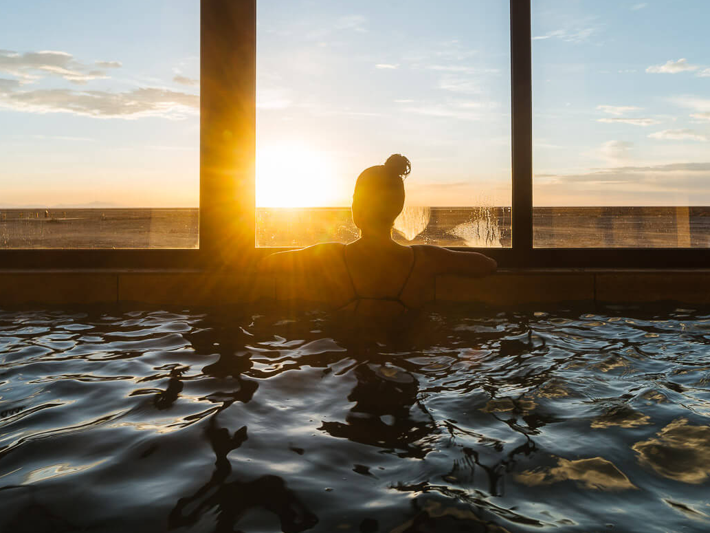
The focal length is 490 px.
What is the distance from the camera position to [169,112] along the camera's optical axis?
13.5 feet

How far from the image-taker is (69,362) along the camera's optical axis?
91.2 inches

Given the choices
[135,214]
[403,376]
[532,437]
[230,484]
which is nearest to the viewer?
[230,484]

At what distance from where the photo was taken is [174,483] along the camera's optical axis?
1.22 metres

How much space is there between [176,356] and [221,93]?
7.64 feet

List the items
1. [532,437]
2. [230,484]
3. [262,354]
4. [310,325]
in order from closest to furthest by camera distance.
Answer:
1. [230,484]
2. [532,437]
3. [262,354]
4. [310,325]

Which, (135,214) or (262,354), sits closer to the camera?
(262,354)

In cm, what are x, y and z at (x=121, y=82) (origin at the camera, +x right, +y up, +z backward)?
(-196, 156, -420)

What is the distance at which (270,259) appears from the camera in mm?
2696

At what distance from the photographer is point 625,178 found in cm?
407

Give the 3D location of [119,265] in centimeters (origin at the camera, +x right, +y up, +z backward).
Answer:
(-184, 1, -393)

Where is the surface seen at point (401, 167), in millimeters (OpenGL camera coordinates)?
(239, 508, -2493)

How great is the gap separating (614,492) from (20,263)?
4.31 meters

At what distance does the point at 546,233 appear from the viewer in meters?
3.92

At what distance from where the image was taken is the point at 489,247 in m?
3.91

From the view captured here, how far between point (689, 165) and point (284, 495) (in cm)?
432

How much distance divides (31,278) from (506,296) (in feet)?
11.3

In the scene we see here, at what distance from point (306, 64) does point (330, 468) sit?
3.69 metres

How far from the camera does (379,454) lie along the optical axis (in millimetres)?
1378

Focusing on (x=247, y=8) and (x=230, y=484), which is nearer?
(x=230, y=484)

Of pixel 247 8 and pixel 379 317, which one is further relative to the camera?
pixel 247 8

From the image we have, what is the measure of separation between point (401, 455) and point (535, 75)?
3562mm

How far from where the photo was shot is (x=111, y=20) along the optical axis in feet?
13.8
